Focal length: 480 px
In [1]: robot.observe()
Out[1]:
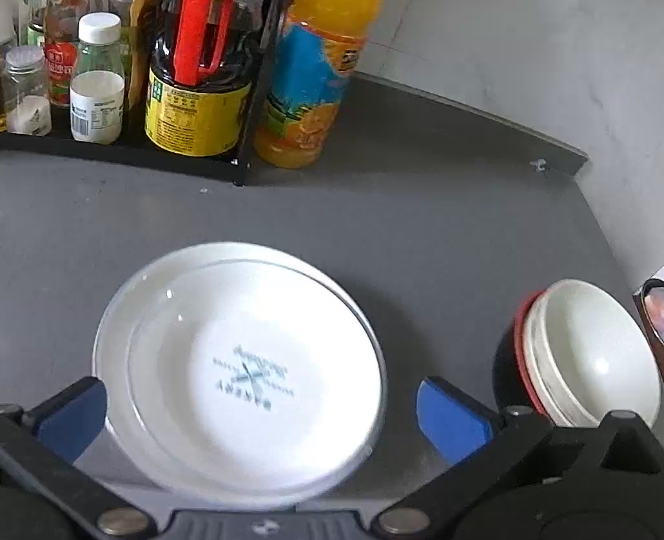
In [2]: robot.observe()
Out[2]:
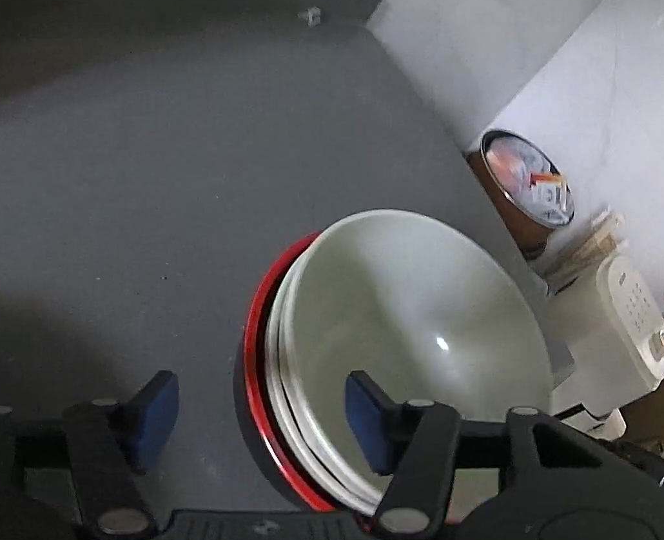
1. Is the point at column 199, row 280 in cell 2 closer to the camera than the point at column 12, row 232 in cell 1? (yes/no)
Yes.
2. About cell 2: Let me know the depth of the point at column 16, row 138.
About 27.3 cm.
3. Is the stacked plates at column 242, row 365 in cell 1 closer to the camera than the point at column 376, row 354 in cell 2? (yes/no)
No.
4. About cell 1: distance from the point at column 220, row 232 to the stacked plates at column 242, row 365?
About 14.9 cm.
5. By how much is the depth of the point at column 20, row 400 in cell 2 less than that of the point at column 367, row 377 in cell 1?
14.4 cm.
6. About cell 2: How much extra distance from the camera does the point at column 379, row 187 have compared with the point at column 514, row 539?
About 37.0 cm.
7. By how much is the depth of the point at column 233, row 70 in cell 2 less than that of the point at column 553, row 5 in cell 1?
13.2 cm.
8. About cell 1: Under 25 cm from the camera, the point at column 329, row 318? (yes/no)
No.
